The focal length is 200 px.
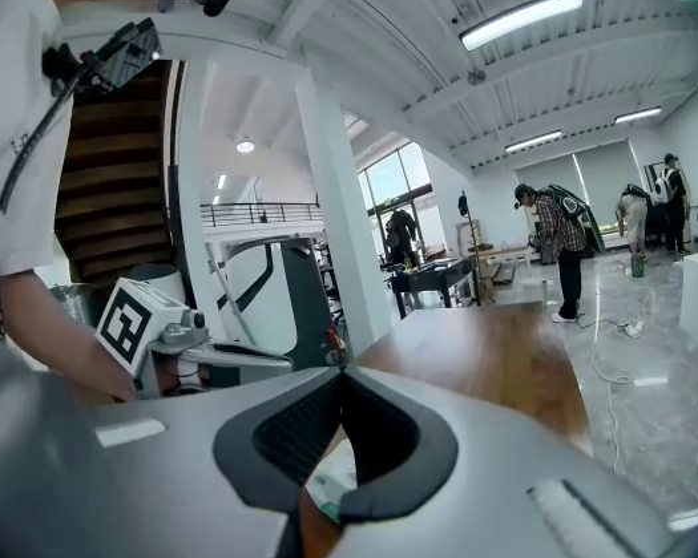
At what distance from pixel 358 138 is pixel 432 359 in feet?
24.73

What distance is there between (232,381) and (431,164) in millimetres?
6761

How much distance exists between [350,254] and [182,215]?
92.7cm

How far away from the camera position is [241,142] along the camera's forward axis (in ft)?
15.44

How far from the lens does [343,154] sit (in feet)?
3.96

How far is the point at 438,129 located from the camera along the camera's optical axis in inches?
105.12

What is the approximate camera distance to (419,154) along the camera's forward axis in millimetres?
5621

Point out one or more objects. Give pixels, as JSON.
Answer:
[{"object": "pack", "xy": [331, 480]}]

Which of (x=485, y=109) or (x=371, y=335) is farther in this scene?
(x=485, y=109)

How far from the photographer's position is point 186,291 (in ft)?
4.67

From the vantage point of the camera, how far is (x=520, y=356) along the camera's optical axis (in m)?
0.40

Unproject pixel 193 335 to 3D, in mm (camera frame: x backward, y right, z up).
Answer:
(-174, -161, -60)

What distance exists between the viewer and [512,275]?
3.48 meters

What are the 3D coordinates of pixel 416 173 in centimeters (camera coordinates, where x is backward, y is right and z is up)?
(-586.1, 221.1, 339.3)

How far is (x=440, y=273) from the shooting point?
4.528 feet

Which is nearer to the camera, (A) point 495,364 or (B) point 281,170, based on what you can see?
(A) point 495,364

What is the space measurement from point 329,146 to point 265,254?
32.57 inches

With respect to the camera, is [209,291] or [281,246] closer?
[209,291]
